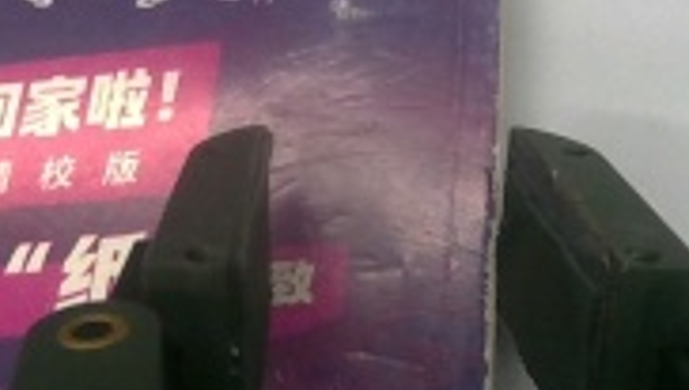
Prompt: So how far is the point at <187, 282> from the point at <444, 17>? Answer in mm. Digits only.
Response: 55

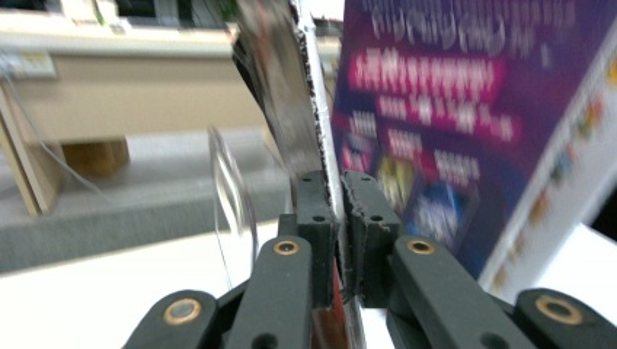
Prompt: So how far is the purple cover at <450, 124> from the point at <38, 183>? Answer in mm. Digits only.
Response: 1630

